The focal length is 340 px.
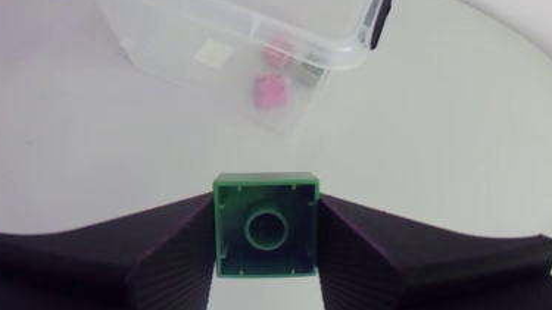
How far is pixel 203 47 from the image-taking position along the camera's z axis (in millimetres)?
283

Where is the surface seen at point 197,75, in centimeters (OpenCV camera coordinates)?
(-8.2, -8.2, 33.8)

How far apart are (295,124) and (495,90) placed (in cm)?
32.8

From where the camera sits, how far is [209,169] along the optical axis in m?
0.34

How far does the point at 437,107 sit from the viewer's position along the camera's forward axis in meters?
0.40

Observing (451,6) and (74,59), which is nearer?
(74,59)

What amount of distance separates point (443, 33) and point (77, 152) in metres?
0.55

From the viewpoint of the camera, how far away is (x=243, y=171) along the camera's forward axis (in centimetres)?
34.6

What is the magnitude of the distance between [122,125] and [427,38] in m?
0.45

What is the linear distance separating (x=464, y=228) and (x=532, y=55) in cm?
40.5

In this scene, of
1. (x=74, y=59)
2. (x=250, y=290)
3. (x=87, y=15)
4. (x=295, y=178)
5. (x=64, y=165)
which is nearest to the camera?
(x=295, y=178)

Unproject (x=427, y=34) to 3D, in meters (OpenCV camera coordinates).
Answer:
(0.239, -0.182, 0.460)

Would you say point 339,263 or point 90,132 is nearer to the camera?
point 339,263

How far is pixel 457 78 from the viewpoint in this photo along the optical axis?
429 mm

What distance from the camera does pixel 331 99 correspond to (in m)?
0.39

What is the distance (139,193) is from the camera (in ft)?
1.07

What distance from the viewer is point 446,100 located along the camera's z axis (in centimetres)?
41.0

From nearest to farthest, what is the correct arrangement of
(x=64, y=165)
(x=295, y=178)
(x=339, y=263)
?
(x=339, y=263) < (x=295, y=178) < (x=64, y=165)

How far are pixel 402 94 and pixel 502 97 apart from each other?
0.612 ft

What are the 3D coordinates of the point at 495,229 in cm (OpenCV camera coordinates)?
(26.6, 10.0, 34.0)

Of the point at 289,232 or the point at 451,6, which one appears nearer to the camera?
the point at 289,232

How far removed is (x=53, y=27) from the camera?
1.334ft

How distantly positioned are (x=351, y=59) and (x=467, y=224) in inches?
10.50
